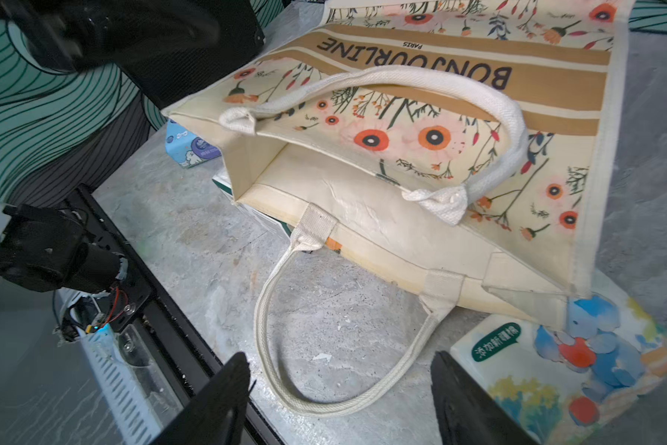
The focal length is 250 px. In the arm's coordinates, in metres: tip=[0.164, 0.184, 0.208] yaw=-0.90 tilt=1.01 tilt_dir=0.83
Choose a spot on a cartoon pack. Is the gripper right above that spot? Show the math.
Cartoon pack: pixel (576, 366)
Where the gripper would land: (384, 374)
Gap right in the image ~ 0.152 m
Gap up in the image ~ 0.005 m
Image right, in the arm's axes = (cos(yaw), sin(yaw)) = (cos(-0.90), sin(-0.90)) = (0.622, -0.783)
Image up, in the arm's axes = (-sin(yaw), cos(yaw)) = (0.783, 0.622)
Move = gap right * image right + gap up * image up = 0.152 * (0.622, -0.783) + 0.005 * (0.783, 0.622) = (0.098, -0.116) m
Goal = tip + move = (0.164, 0.184) + (0.098, -0.116) = (0.262, 0.068) m
Distance to move = sqrt(0.098**2 + (-0.116)**2) = 0.152 m
Lined up (within 0.02 m)? 0.152 >= 0.02, so no
